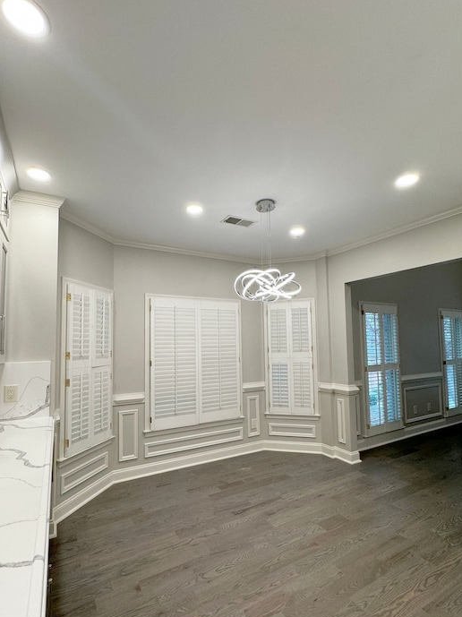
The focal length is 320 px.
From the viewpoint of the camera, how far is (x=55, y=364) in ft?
8.81

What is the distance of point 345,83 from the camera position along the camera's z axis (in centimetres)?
168

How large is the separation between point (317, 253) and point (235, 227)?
1.64 m

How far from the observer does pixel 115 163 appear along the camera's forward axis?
2.32m

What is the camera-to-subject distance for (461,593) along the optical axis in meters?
1.91

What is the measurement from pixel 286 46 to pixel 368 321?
4.27 meters

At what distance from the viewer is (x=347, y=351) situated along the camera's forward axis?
14.0ft

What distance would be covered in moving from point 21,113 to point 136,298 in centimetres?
232

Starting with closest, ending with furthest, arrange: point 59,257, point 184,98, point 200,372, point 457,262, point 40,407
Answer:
point 184,98 → point 40,407 → point 59,257 → point 200,372 → point 457,262

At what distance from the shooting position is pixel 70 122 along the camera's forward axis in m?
1.91

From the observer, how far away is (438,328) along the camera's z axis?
613cm

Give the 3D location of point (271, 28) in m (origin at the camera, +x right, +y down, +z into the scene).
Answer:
(0.17, -1.17, 1.40)

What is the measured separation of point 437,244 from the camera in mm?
3304

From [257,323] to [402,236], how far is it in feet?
7.36

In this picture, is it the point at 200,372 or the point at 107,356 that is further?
the point at 200,372

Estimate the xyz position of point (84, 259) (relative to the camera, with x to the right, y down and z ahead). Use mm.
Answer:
(-1541, -504, 3330)

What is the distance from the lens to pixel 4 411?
2.37 m

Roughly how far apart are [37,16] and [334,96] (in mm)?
1399

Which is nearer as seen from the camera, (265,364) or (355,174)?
(355,174)

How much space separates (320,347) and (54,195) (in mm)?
3728

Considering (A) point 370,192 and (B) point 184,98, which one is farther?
(A) point 370,192

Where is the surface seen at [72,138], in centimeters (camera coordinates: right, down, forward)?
(-101, -107, 206)

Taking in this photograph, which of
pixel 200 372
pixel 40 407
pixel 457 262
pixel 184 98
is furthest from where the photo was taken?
pixel 457 262
